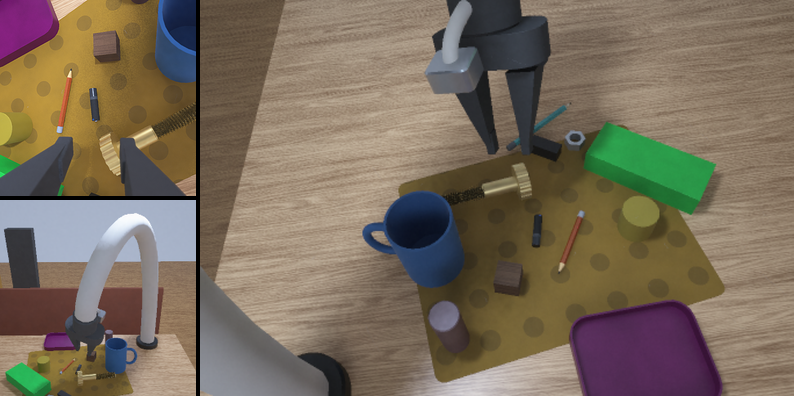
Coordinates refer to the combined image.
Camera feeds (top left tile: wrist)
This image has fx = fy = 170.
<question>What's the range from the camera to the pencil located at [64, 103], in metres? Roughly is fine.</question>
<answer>It's about 0.25 m away.</answer>
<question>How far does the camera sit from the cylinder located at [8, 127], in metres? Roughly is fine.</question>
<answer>Around 0.23 m.</answer>
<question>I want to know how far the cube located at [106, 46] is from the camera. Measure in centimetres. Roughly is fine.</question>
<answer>Depth: 21 cm.</answer>
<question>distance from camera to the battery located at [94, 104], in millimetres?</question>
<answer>Maybe 231 mm.</answer>
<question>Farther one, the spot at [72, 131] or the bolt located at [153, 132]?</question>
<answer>The spot at [72, 131], it's more distant.</answer>
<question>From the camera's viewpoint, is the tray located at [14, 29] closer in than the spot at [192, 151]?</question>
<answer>no</answer>
